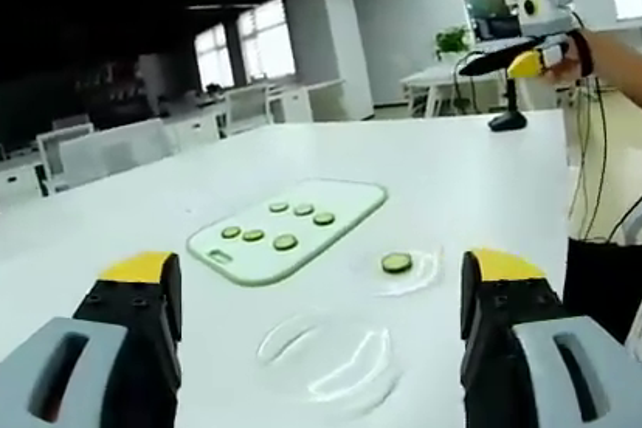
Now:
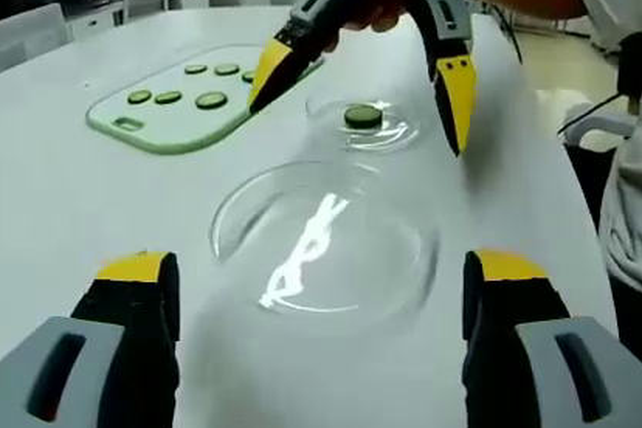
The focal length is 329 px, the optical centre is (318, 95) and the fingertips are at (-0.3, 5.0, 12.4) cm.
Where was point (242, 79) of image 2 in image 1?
[313, 222]
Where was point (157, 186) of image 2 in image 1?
[233, 313]
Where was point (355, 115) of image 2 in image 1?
[389, 264]
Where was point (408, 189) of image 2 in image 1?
[415, 332]
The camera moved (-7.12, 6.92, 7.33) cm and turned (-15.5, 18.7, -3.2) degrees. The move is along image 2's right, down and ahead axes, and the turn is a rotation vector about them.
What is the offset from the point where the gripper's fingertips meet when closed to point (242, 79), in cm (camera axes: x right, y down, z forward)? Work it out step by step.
Same point in image 1: (313, 222)
Lens distortion: too large to triangulate
Estimated depth ≈ 36.4 cm
Right of the camera = (x − centre x) × depth / focal length = (242 − 318) × 36.4 / 329 = -8.4 cm
Down from the camera = (y − centre y) × depth / focal length = (79 − 95) × 36.4 / 329 = -1.8 cm
Offset = (right, down, depth) − fingertips = (-8.4, -1.8, 36.4) − (-0.3, 5.0, 12.4) = (-8.1, -6.8, 24.0) cm
Between the fingers? no
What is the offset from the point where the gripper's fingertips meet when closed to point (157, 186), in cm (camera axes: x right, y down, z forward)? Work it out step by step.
Same point in image 1: (233, 313)
Lens distortion: noticeable, but triangulation still works here
With the camera's turn undone = (233, 313) rotated by (15.5, -18.7, 3.2) degrees = (114, 215)
Disparity in x = 114 − 157 = -43 px
Pixels from centre = 114 − 318 = -204 px
Depth = (focal length × move right − pixels from centre × move ahead) / disparity = (329 × (-7.12) − (-204) × 7.33) / (-43) = (-2342.48 − (-1495.32)) / (-43) = -847.16 / (-43) = 19.7 cm
Right of the camera ≈ -10.8 cm
Down from the camera ≈ 6.2 cm
Offset = (right, down, depth) − fingertips = (-10.8, 6.2, 19.7) − (-0.3, 5.0, 12.4) = (-10.5, 1.2, 7.3) cm
Between the fingers? no
